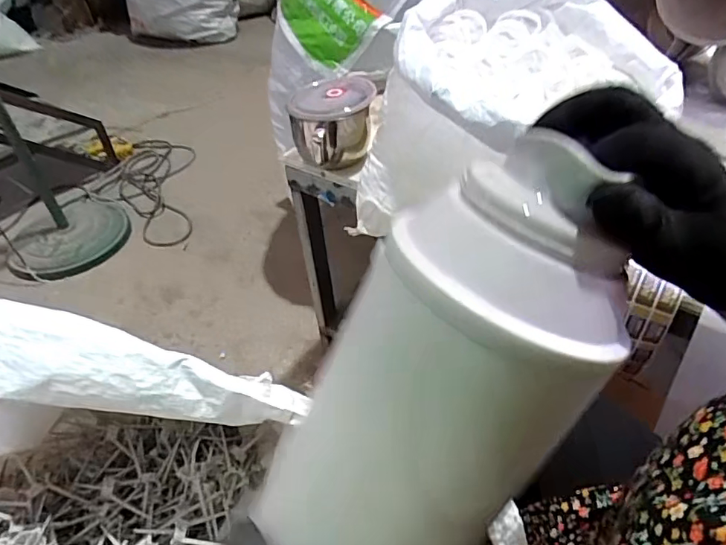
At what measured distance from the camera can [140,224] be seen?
1.89 m

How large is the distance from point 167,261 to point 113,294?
20.2 centimetres

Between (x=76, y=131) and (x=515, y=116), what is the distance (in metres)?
2.14

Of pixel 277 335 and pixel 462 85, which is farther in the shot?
pixel 277 335

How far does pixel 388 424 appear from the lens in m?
0.32

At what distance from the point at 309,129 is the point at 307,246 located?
0.30m

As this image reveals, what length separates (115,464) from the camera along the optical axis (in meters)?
1.07

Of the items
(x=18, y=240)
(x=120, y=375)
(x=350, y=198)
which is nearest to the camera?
(x=120, y=375)

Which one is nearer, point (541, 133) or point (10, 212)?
point (541, 133)

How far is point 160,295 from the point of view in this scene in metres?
1.54

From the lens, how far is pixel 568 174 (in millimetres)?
249

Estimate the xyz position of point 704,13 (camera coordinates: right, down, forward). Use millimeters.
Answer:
(535, -404, 802)

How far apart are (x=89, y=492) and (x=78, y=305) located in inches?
33.25

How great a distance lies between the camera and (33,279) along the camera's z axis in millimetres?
1690

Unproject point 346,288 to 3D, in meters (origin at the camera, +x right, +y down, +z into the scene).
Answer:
(-0.048, 0.046, 1.462)

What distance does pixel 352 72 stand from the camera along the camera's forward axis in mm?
1097

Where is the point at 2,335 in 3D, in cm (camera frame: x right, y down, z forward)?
(-49.3, 8.6, 70.1)

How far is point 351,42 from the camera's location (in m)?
1.09

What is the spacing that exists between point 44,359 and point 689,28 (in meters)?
1.08

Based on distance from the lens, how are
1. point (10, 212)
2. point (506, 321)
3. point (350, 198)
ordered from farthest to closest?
point (10, 212) → point (350, 198) → point (506, 321)

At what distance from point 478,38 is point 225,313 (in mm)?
1021

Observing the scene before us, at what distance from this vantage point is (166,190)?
2087 mm

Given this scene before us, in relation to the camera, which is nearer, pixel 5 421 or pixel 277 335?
pixel 5 421
